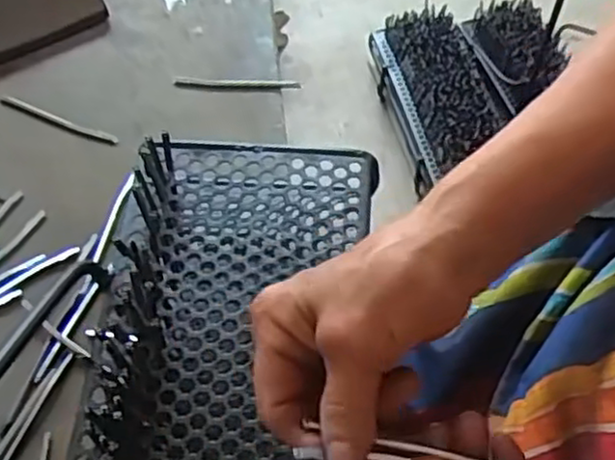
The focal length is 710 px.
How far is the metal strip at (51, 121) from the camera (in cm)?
55.8
